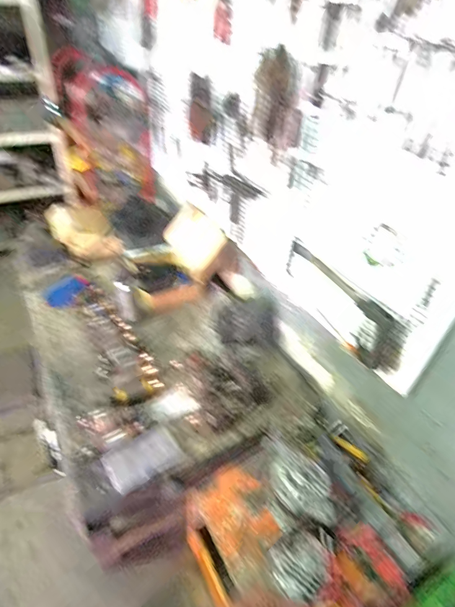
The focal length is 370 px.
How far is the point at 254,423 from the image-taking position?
41.27 inches

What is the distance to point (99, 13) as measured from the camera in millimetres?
1565

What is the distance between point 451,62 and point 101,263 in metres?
1.45

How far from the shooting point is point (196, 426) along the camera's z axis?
3.298 feet

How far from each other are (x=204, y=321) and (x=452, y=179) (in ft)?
2.98

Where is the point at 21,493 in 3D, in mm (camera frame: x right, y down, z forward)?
(-753, 692, 1340)

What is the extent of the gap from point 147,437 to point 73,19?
1681 millimetres

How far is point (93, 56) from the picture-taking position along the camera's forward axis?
66.77 inches

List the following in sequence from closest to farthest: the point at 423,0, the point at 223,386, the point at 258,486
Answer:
1. the point at 423,0
2. the point at 258,486
3. the point at 223,386

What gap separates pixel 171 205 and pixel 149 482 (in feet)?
4.74

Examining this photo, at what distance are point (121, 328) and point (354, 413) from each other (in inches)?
31.28

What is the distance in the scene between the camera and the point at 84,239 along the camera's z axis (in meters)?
1.67

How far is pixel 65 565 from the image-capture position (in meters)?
1.20

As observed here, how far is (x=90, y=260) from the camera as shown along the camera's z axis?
1.66 metres

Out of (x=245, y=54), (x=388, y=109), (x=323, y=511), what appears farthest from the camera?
(x=245, y=54)

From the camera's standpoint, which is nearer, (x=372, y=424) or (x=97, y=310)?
(x=372, y=424)

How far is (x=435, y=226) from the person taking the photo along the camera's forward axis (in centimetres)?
65.8

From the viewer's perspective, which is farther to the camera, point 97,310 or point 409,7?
point 97,310

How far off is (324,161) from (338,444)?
752mm

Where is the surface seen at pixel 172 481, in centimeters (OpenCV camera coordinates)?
(-14.5, 46.8, 96.7)

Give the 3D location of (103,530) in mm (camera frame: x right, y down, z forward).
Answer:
(-412, 756, 1223)

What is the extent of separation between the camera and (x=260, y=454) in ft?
3.41

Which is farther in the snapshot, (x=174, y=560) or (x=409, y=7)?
(x=174, y=560)
